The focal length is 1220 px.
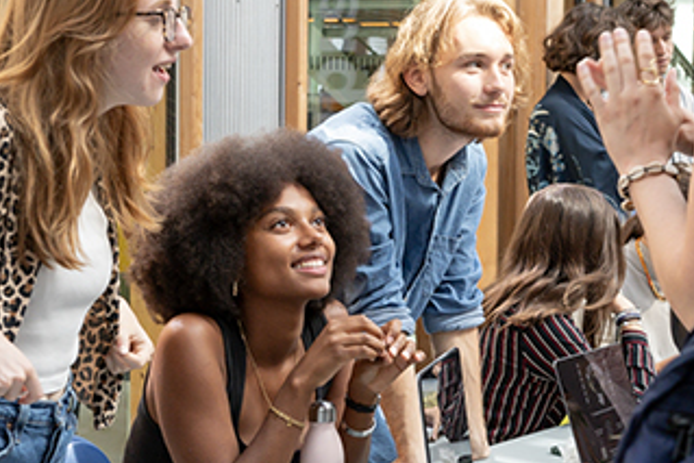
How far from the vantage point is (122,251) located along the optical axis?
4340 mm

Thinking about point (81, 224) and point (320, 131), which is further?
point (320, 131)

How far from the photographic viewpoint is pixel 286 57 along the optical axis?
4.77 metres

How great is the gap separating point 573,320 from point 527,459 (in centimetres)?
64

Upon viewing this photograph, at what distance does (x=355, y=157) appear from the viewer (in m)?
2.81

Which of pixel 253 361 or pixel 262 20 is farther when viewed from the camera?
pixel 262 20

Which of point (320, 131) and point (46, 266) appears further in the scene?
point (320, 131)

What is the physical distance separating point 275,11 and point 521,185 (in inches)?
75.2

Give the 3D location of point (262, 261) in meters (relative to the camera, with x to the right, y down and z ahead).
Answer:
(-0.16, 0.06, 2.32)

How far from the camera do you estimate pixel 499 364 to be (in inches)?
126

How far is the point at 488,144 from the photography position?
5781mm

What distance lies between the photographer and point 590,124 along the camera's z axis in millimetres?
4659

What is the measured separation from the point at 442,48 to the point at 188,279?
90 centimetres

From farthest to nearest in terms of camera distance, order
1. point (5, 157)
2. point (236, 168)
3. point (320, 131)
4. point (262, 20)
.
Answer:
point (262, 20) > point (320, 131) > point (236, 168) > point (5, 157)

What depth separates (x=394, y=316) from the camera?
108 inches

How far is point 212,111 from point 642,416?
12.0 feet

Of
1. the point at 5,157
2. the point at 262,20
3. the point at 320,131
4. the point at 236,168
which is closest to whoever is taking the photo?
the point at 5,157

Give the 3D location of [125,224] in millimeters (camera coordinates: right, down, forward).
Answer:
(-417, -12, 2330)

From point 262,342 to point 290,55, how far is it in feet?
8.42

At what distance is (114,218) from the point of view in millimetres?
2295

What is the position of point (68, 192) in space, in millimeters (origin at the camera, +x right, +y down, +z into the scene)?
(-462, -65, 2063)

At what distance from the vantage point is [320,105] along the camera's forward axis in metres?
5.09

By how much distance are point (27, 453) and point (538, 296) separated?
5.16 ft
